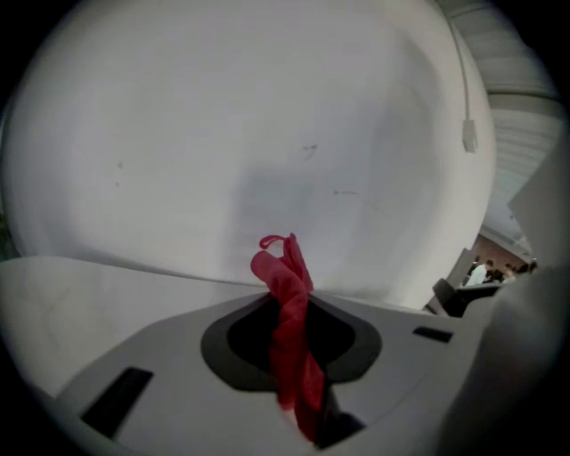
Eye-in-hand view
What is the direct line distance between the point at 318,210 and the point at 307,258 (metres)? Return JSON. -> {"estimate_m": 0.072}
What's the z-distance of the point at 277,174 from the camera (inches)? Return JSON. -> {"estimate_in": 5.3}
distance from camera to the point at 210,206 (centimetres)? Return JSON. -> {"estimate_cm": 13.2}
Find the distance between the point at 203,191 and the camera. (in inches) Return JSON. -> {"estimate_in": 4.9}
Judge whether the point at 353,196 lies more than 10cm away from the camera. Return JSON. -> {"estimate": true}
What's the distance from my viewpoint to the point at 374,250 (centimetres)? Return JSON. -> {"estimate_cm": 22.2}
